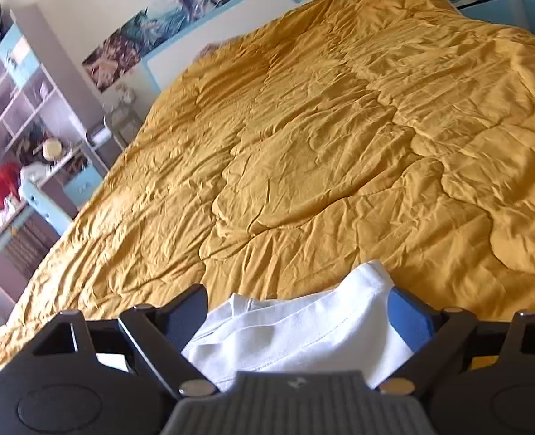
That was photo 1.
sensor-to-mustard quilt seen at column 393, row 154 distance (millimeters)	423
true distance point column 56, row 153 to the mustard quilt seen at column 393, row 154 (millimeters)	2136
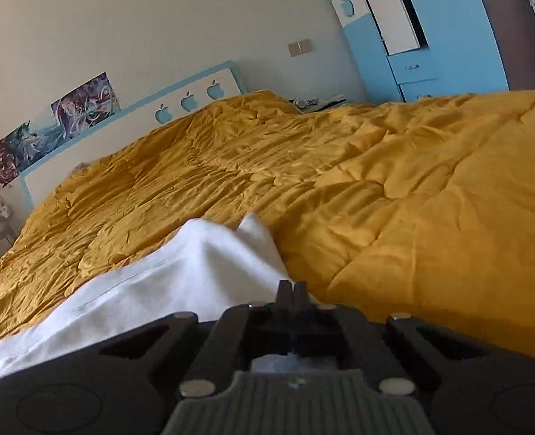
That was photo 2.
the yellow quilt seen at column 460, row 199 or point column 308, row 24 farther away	point column 308, row 24
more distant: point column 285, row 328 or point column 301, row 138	point column 301, row 138
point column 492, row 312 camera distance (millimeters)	90
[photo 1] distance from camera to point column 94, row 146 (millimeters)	1835
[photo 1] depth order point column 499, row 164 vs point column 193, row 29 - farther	point column 193, row 29
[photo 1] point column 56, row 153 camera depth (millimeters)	1868
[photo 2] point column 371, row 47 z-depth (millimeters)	1878
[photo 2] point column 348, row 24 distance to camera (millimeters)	1954
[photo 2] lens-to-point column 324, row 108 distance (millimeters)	1753
